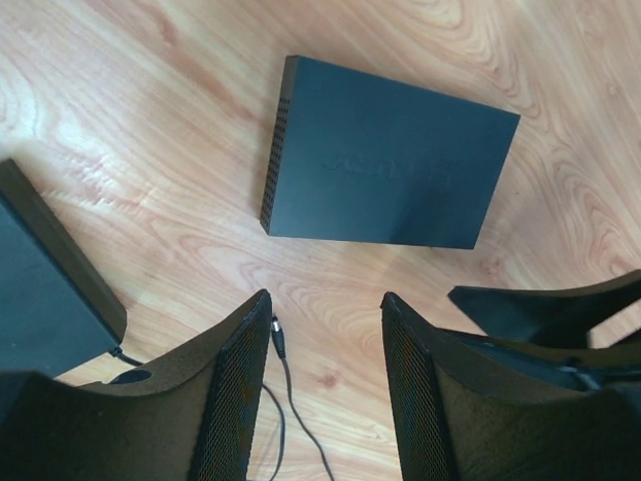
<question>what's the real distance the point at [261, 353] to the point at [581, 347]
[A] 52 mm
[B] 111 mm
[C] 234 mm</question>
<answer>[C] 234 mm</answer>
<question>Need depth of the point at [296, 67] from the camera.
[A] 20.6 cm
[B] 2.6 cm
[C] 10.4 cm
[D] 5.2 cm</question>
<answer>[A] 20.6 cm</answer>
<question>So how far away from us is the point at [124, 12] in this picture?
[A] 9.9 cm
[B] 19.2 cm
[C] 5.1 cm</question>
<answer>[B] 19.2 cm</answer>
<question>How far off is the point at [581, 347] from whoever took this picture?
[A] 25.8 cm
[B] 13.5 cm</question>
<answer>[A] 25.8 cm</answer>
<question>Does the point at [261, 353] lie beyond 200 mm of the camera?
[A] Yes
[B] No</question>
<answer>[B] No</answer>
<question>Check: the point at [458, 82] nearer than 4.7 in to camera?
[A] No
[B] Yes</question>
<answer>[A] No</answer>
